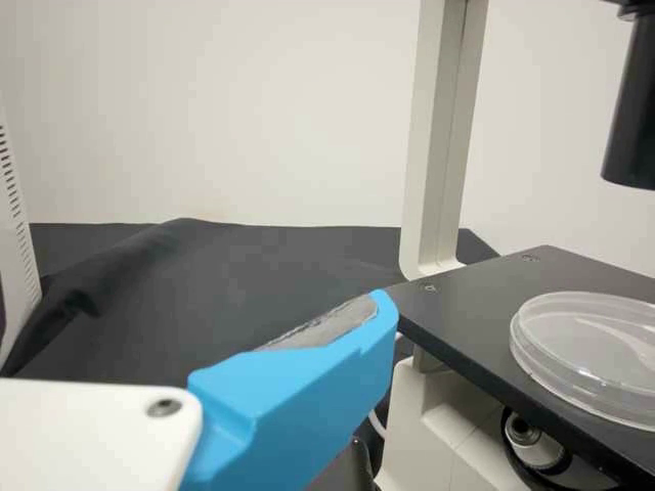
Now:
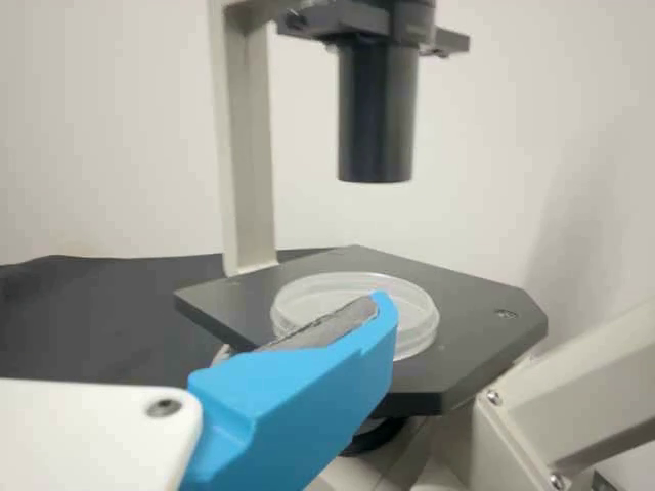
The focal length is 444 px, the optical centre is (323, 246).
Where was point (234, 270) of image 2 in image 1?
[415, 268]
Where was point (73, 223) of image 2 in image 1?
[205, 188]
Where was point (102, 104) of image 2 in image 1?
[246, 71]
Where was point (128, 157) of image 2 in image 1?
[264, 126]
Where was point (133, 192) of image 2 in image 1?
[265, 162]
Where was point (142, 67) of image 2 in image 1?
[290, 32]
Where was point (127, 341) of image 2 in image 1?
[266, 315]
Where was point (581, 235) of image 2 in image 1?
out of view
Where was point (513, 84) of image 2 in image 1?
out of view
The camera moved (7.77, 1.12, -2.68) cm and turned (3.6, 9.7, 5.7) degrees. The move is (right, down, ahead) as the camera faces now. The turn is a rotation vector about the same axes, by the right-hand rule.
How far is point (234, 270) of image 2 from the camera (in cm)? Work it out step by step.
Match in image 1: (415, 268)
Lens distortion: small
Without the rotation = (415, 268) rotated by (-3.6, -9.7, -5.7) degrees = (342, 290)
Shift in x = 342 - 234 = 108 px
Pixels from centre = 342 - 323 = 19 px
Depth = (focal length · move right - pixels from centre · move ahead) / shift = (444 · 7.77 - 19 · (-2.68)) / 108 = (3449.88 - (-50.92)) / 108 = 3500.8 / 108 = 32.4 cm
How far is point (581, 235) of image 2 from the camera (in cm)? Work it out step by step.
Match in image 1: out of view, so can't triangulate
Depth by eye ≈ 54.6 cm
